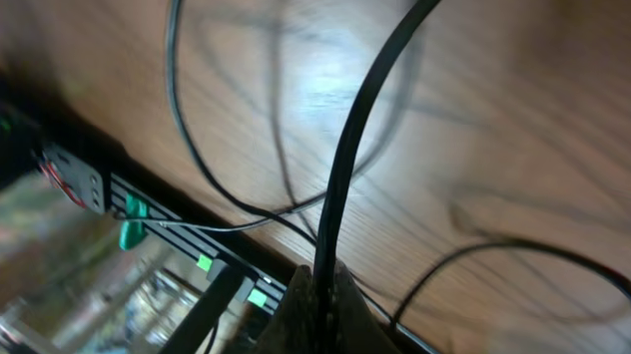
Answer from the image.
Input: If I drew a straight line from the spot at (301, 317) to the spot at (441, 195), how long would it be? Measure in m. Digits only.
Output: 0.165
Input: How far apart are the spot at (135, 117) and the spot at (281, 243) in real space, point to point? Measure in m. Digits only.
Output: 0.169
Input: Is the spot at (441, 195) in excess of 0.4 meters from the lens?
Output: No
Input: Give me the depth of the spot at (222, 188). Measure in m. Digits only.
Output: 0.287
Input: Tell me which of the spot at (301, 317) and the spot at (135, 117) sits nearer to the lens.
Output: spot at (301, 317)
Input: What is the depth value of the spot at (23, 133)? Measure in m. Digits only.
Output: 0.305
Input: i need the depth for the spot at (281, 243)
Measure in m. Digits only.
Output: 0.299
